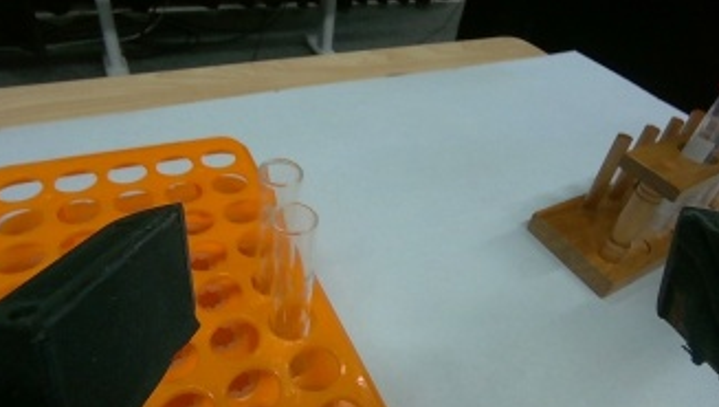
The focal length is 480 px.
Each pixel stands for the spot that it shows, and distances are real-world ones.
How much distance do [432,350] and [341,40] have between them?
6.343 ft

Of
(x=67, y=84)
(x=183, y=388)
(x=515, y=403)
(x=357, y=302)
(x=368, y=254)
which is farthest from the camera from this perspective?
(x=67, y=84)

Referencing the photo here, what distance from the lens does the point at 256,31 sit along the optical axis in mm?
1970

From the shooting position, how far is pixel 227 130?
1.183 ft

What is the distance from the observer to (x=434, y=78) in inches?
18.94

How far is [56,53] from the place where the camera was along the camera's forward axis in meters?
1.633

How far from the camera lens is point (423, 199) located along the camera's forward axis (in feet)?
1.087

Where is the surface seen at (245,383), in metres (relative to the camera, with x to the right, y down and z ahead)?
(-0.040, 0.064, 0.170)

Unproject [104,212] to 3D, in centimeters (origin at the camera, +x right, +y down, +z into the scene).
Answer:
(-11.5, 0.4, 22.0)

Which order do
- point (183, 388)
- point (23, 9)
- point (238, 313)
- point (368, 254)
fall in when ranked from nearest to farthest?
point (183, 388), point (238, 313), point (368, 254), point (23, 9)

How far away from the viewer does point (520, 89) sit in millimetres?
488

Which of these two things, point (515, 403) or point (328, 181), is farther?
point (328, 181)

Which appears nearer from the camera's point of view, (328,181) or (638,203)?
(638,203)

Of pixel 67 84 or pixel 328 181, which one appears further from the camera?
pixel 67 84

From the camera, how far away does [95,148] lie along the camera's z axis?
32.4cm

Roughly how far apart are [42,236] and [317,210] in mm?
149

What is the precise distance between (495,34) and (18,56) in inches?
60.54

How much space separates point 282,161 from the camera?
16.5 cm

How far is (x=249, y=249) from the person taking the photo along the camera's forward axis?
0.717ft

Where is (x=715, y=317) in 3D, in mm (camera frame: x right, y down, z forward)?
(55, 18, 70)

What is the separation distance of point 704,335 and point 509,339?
0.188m

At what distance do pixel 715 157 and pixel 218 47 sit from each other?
5.913 ft

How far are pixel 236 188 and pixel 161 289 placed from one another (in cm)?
18.1
